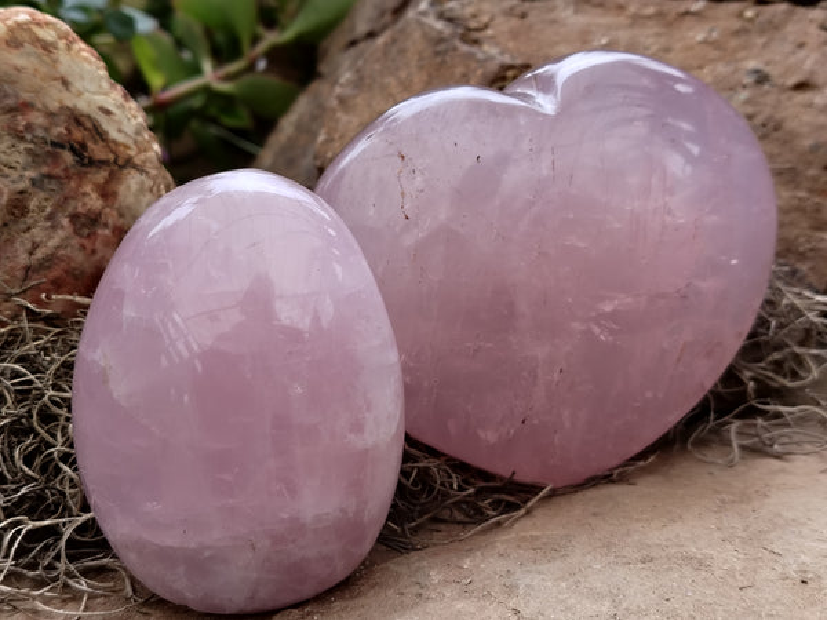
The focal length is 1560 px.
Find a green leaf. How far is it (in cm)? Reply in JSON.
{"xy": [265, 94], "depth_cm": 55.4}
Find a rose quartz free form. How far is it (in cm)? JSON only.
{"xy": [561, 258], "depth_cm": 34.9}
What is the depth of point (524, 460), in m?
0.359
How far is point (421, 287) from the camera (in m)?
0.353
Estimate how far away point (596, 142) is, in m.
0.352
